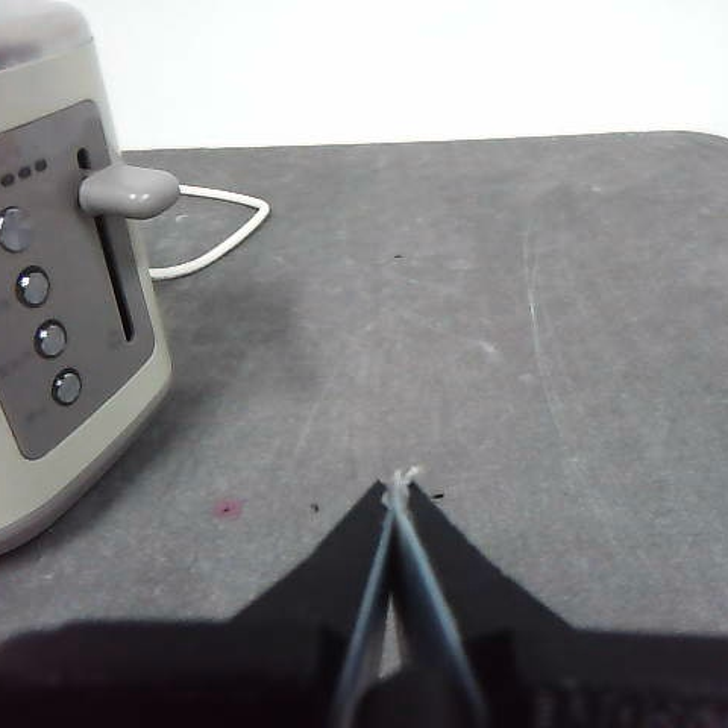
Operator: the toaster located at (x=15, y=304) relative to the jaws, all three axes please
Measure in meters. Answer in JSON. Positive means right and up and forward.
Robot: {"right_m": -0.127, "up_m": 0.009, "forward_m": 0.101}
